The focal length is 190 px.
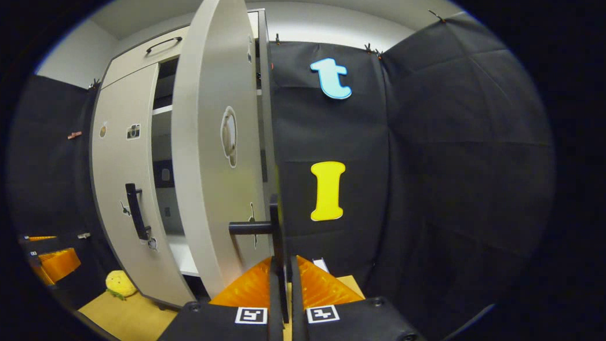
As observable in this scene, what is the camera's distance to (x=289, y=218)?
0.815 meters

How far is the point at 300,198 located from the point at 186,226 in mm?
737

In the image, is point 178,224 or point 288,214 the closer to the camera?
point 178,224

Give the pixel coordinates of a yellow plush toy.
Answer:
(120, 283)

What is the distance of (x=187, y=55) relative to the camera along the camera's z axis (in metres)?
0.078

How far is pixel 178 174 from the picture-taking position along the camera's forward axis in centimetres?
8.8

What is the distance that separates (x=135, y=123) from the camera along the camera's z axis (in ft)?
0.824

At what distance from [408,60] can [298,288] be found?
103.2cm

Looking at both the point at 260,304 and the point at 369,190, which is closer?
the point at 260,304

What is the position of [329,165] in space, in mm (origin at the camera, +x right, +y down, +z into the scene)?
(119, -27, 828)

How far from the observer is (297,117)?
30.86 inches

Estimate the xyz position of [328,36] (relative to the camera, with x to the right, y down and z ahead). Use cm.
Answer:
(18.7, -91.8, 83.7)

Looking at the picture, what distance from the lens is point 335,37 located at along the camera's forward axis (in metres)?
0.844

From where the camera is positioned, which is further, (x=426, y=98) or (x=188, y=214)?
(x=426, y=98)

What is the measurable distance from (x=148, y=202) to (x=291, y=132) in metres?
0.633

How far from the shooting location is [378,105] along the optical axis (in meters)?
0.865

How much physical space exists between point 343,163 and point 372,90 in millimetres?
485

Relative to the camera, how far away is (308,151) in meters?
0.806
